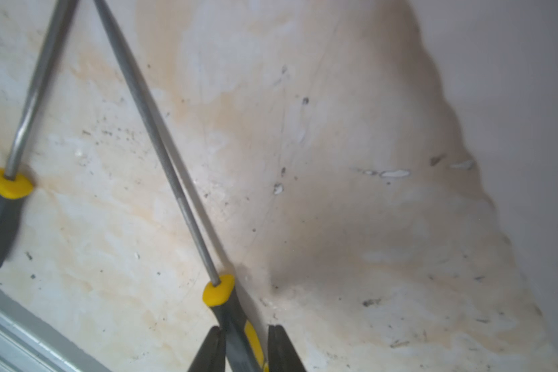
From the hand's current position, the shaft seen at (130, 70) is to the left.
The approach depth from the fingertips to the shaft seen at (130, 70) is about 3.1cm.
